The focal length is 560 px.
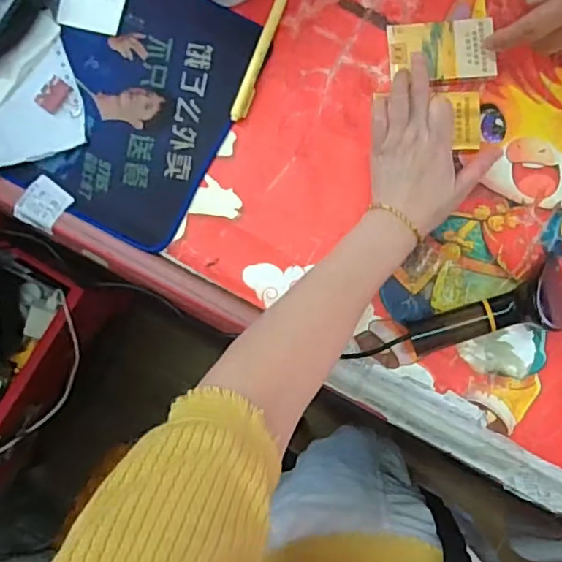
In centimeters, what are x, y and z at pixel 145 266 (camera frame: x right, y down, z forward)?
(-12.4, -1.1, 57.0)

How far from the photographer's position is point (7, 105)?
59.8cm

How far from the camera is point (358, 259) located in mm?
445

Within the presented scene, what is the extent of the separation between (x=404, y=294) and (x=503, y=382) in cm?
13.6

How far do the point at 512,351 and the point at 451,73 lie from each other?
0.275 meters

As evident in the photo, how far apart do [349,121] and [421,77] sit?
0.081 metres

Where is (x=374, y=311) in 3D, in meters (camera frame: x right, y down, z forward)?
(0.096, 0.031, 0.541)

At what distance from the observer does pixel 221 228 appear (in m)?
0.569

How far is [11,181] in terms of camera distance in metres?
0.602

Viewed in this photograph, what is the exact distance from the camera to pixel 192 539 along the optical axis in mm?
278

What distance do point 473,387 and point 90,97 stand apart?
47.0 cm

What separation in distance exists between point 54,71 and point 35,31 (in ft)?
0.137

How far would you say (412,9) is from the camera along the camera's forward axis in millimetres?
552

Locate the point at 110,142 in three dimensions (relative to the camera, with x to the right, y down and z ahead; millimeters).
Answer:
(-156, -130, 584)

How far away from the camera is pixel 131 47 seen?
23.17 inches

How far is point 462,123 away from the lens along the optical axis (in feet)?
1.720

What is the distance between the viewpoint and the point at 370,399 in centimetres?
53.1

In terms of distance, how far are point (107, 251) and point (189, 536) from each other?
357 mm
